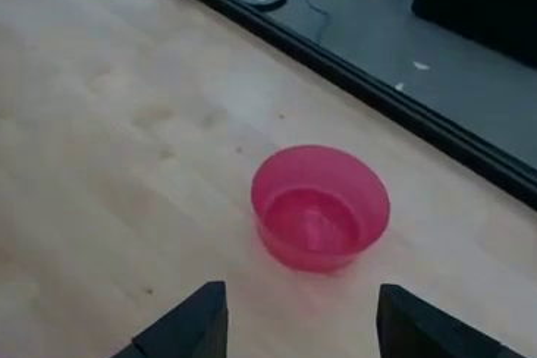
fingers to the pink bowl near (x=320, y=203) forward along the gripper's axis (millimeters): 333
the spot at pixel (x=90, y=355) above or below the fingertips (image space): below
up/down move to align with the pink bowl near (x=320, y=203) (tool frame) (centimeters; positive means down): 8.5
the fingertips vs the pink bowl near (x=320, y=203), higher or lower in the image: lower
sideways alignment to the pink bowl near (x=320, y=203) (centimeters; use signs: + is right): 5.0
